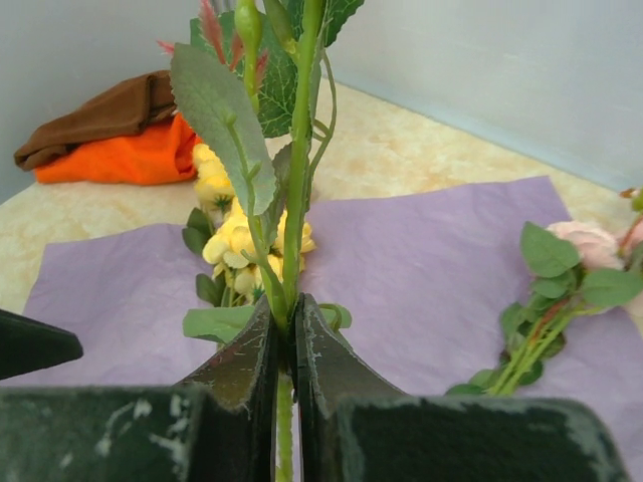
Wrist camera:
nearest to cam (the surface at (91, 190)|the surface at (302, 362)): the surface at (302, 362)
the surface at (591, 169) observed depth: 45.8 cm
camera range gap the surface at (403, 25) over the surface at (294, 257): 38.0 cm
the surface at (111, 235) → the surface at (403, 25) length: 40.9 cm
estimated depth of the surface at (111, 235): 47.3 cm
